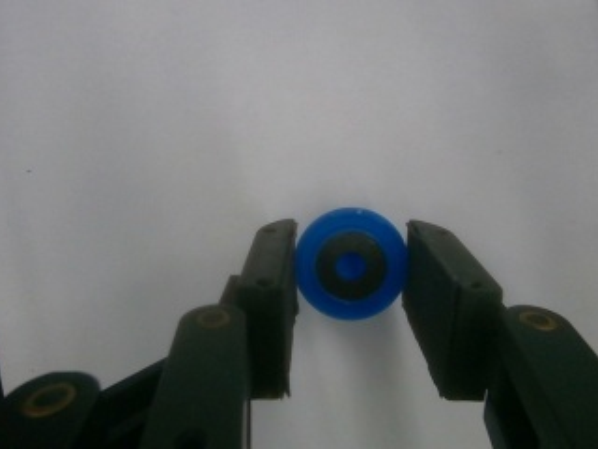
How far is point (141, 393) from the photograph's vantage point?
2.52 inches

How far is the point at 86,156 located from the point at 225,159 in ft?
0.147

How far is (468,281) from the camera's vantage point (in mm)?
69

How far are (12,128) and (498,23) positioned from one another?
16.3 cm

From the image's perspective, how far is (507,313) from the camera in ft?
0.219

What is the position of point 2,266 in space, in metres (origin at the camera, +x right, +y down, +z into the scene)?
(-0.094, 0.013, 0.132)

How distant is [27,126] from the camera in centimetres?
13.4

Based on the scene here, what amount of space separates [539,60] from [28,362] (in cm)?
19.2

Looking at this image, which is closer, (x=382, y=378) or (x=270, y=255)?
(x=270, y=255)

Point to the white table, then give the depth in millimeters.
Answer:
(152, 122), 133 millimeters

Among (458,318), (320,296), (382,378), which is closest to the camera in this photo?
(458,318)

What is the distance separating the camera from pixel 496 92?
0.131m

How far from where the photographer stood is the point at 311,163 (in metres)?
0.131

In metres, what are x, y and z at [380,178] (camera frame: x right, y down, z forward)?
(0.026, -0.015, 0.131)

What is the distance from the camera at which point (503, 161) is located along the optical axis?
0.426ft

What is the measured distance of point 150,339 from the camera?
130mm

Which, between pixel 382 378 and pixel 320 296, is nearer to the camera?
pixel 320 296

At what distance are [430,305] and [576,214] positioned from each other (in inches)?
3.28
